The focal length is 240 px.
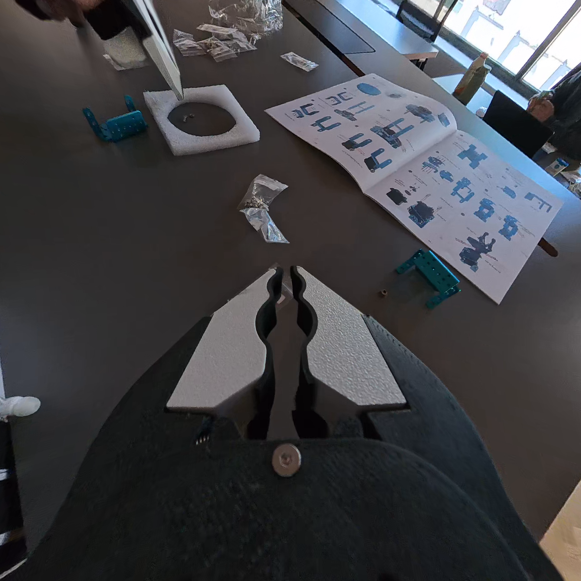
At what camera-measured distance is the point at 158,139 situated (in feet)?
1.01

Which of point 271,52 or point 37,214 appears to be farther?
point 271,52

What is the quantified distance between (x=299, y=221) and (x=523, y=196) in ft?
1.23

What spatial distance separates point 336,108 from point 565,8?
348.8 cm

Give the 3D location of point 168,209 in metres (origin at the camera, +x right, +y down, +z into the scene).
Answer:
(-0.132, -0.088, 0.265)

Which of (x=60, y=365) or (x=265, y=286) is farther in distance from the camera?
(x=60, y=365)

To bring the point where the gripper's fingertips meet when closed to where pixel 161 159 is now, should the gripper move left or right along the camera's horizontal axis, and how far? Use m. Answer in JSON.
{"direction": "left", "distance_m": 0.154}

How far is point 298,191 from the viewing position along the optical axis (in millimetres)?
309

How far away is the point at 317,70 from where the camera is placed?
0.45 metres

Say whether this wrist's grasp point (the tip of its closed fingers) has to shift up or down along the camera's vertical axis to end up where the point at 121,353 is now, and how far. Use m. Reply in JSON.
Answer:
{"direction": "down", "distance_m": 0.064}

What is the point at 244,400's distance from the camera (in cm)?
6.8

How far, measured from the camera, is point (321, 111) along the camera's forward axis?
39.4 centimetres

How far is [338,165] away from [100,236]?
0.30 m

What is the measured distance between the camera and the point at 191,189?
28.2 centimetres

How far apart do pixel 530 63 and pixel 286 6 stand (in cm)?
319.9

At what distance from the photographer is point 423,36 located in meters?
1.96

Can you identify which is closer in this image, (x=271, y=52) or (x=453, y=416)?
(x=453, y=416)

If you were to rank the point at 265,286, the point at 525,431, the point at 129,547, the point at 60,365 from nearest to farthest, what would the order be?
the point at 129,547 < the point at 265,286 < the point at 60,365 < the point at 525,431

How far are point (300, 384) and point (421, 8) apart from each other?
312.2 centimetres

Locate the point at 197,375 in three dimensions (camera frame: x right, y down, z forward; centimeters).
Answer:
(-2.8, 2.5, 7.3)

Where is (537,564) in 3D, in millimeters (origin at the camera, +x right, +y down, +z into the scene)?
(41, 46, 41)

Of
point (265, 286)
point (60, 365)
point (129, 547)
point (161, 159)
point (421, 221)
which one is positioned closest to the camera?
point (129, 547)

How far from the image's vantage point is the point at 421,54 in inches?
62.93

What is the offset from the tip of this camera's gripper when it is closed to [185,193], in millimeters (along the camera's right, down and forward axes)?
(-118, -97, 125)

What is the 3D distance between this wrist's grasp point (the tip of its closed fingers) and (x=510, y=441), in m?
0.25

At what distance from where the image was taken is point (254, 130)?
12.90 inches

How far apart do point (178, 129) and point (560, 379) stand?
51.4 centimetres
